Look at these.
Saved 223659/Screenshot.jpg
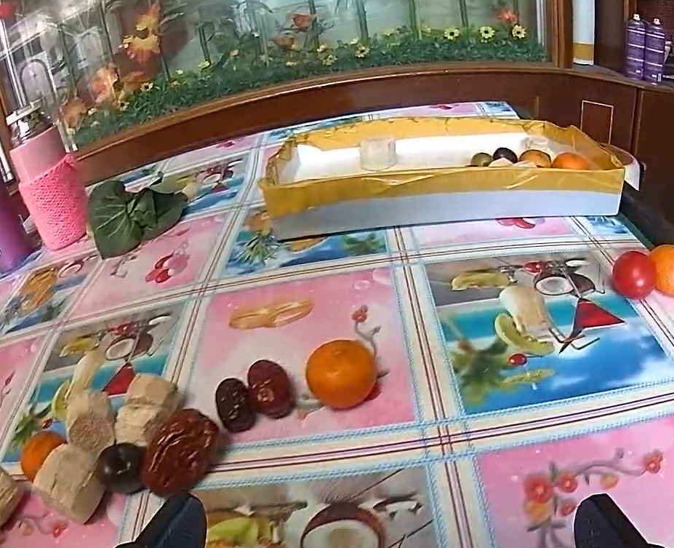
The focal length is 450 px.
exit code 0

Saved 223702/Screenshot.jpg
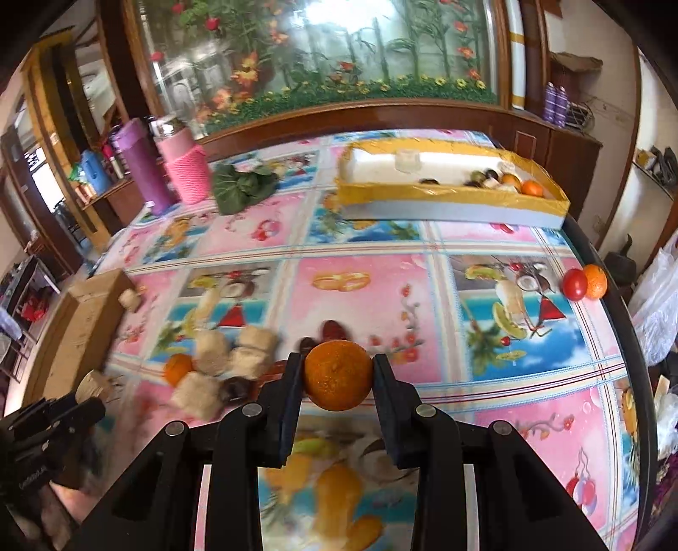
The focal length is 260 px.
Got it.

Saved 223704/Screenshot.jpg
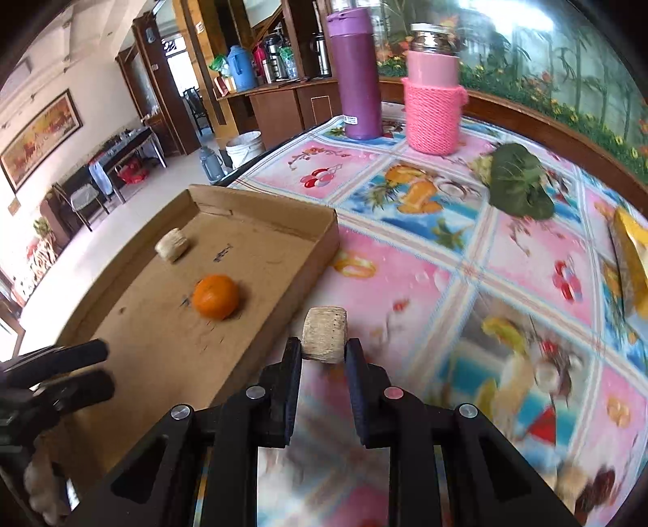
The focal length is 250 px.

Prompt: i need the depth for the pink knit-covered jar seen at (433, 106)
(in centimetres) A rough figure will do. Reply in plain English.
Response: Judging by eye, the pink knit-covered jar seen at (433, 106) is 23 cm from the camera.

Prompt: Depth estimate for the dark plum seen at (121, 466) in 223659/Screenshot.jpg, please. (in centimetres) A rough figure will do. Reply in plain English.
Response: The z-distance from the camera to the dark plum seen at (121, 466) in 223659/Screenshot.jpg is 18 cm.

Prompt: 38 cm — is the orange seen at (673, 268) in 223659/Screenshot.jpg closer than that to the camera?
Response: yep

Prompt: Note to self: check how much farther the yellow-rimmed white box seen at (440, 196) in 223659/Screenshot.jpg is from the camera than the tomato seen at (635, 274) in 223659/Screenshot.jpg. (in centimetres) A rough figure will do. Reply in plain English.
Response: The offset in depth of the yellow-rimmed white box seen at (440, 196) in 223659/Screenshot.jpg relative to the tomato seen at (635, 274) in 223659/Screenshot.jpg is 10 cm.

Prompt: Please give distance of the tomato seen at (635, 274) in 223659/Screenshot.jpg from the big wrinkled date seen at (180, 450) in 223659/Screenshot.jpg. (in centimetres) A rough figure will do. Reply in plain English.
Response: A string stretched from the tomato seen at (635, 274) in 223659/Screenshot.jpg to the big wrinkled date seen at (180, 450) in 223659/Screenshot.jpg would measure 27 cm.

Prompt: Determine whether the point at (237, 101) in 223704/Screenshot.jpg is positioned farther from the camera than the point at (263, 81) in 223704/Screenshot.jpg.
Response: yep

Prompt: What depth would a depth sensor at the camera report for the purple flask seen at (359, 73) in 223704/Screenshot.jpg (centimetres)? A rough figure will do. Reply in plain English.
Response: The distance from the camera to the purple flask seen at (359, 73) in 223704/Screenshot.jpg comes out to 26 cm.

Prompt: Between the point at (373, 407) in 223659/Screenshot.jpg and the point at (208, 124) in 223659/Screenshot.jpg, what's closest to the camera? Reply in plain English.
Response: Comparing the point at (373, 407) in 223659/Screenshot.jpg with the point at (208, 124) in 223659/Screenshot.jpg, the nearer to the camera is the point at (373, 407) in 223659/Screenshot.jpg.

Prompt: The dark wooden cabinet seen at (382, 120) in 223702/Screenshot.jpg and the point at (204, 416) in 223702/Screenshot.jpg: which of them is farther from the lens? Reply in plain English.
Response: Between the point at (204, 416) in 223702/Screenshot.jpg and the dark wooden cabinet seen at (382, 120) in 223702/Screenshot.jpg, the one that lies farther from the camera is the dark wooden cabinet seen at (382, 120) in 223702/Screenshot.jpg.

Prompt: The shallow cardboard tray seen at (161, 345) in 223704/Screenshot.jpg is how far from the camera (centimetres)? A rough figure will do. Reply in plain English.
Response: The camera is separated from the shallow cardboard tray seen at (161, 345) in 223704/Screenshot.jpg by 17 cm.

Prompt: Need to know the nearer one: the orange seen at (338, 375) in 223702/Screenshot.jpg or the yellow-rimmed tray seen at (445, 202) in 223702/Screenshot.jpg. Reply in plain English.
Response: From the camera's viewpoint, the closer of the orange seen at (338, 375) in 223702/Screenshot.jpg and the yellow-rimmed tray seen at (445, 202) in 223702/Screenshot.jpg is the orange.

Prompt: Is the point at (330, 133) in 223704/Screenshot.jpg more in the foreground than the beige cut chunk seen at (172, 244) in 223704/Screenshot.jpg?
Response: nope

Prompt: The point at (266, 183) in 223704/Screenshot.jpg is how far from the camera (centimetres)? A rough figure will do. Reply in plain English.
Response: The camera sees the point at (266, 183) in 223704/Screenshot.jpg at a depth of 29 cm.

